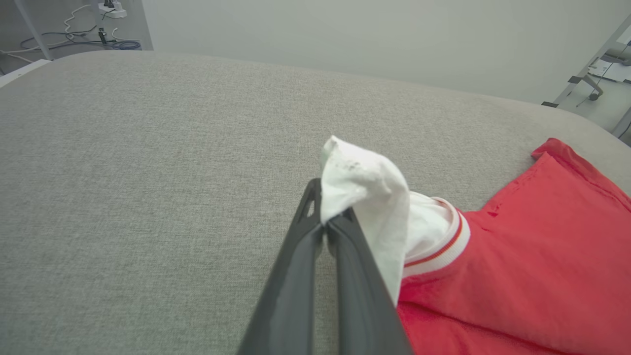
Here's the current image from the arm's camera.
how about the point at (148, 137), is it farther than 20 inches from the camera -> no
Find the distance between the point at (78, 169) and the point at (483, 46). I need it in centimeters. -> 81.0 centimeters
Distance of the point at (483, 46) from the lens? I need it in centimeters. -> 60.1 centimeters
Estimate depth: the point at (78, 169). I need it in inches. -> 7.2 inches
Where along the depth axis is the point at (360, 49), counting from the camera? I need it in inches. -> 23.7 inches
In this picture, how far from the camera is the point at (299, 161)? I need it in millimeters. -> 222 millimeters
